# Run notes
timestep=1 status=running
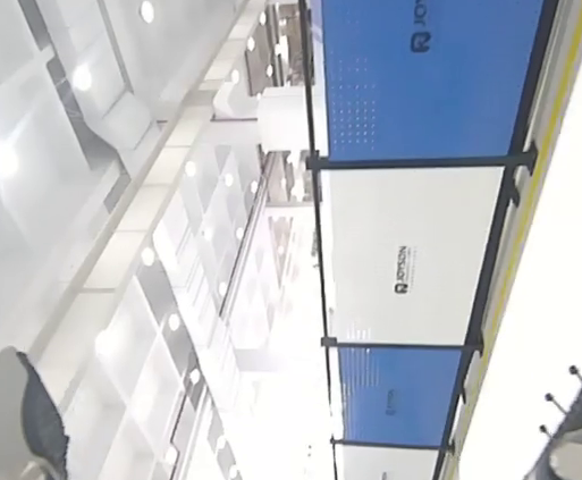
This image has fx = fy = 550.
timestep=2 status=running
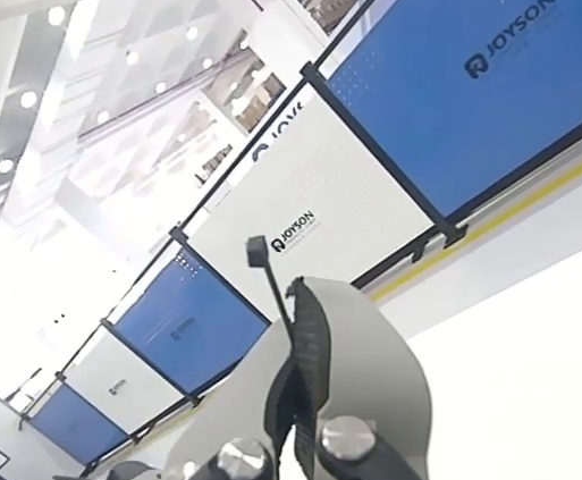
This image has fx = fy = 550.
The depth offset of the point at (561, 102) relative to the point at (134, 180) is -5.75 metres.
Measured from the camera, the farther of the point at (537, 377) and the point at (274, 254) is the point at (274, 254).
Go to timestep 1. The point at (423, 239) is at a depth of 2.88 metres.
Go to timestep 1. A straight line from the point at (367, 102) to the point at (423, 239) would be 0.82 metres long.
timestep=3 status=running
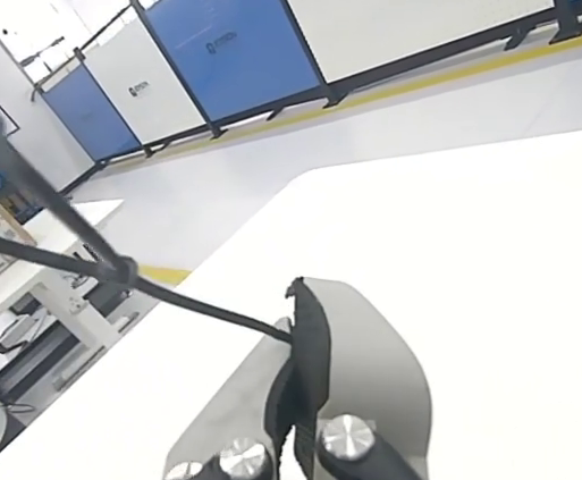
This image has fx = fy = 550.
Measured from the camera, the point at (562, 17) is 2.25 metres away.
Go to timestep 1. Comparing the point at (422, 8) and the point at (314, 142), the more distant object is the point at (314, 142).
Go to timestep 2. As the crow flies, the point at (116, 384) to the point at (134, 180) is 4.41 metres.
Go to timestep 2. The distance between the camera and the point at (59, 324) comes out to 7.01 metres.
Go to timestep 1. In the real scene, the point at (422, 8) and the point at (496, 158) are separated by 0.78 metres, point to point.
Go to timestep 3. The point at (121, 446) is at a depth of 0.40 metres.
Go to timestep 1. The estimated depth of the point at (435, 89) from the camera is 2.44 metres.
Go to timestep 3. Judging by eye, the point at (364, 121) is 2.64 metres from the camera.
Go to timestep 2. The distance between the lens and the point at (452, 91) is 2.33 metres.
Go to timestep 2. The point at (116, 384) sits 4.15 metres from the camera.
